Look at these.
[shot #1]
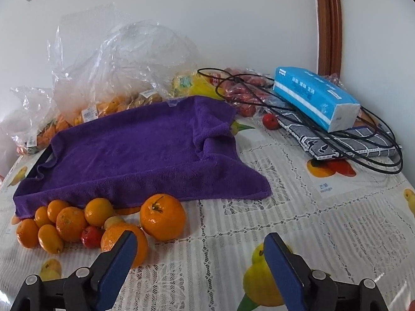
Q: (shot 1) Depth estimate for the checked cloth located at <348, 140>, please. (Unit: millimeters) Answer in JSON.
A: {"estimate_mm": 234}
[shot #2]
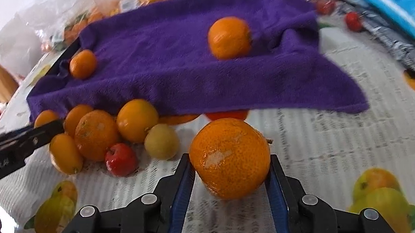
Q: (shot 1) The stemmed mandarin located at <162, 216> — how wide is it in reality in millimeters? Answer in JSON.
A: {"estimate_mm": 44}
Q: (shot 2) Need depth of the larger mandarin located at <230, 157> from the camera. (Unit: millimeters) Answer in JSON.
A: {"estimate_mm": 92}
